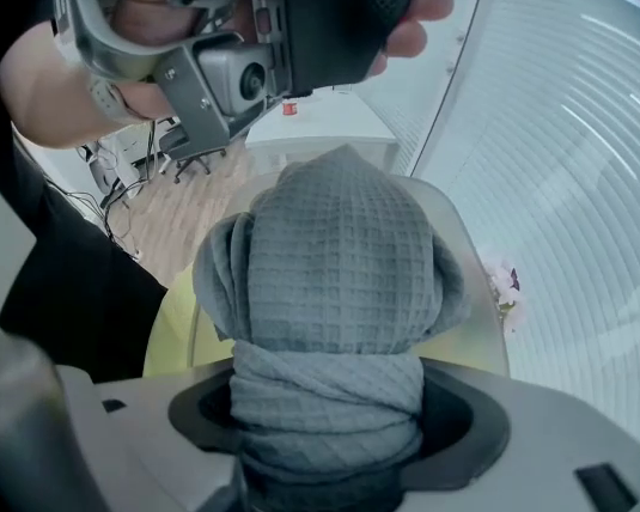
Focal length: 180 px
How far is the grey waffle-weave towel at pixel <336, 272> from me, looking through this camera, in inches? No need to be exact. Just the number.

3

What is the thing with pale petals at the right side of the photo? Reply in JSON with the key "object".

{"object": "flowers"}

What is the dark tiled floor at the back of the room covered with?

The floor isn't dark tile; it is light and looks like wood.

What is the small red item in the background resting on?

The small red item is on the white table.

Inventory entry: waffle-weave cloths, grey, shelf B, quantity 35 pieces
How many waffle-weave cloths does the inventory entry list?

The entry lists 35 pieces.

